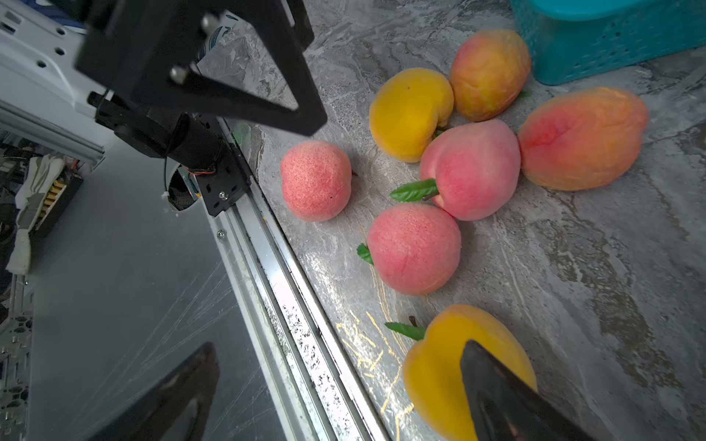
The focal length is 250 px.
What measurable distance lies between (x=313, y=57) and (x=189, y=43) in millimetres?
342

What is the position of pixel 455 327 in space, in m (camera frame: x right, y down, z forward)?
(0.074, 0.068, 0.161)

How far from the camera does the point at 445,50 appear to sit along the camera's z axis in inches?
11.77

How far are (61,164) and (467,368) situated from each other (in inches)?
32.93

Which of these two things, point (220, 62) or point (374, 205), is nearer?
point (374, 205)

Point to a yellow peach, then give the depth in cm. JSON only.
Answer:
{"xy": [435, 367], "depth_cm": 15.4}

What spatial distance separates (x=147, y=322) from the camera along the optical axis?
0.350m

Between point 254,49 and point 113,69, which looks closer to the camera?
point 113,69

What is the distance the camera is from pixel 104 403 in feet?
1.104

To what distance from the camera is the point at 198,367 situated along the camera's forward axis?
0.081 meters

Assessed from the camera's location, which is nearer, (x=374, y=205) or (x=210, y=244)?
(x=374, y=205)

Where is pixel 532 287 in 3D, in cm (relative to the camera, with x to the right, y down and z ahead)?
(15.7, 5.5, 20.3)

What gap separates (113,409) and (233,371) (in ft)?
0.666

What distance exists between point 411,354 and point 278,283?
0.568ft

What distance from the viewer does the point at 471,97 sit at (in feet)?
0.742

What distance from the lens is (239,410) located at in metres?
0.263

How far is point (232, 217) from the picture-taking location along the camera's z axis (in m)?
0.350

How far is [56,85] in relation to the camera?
22.6 cm
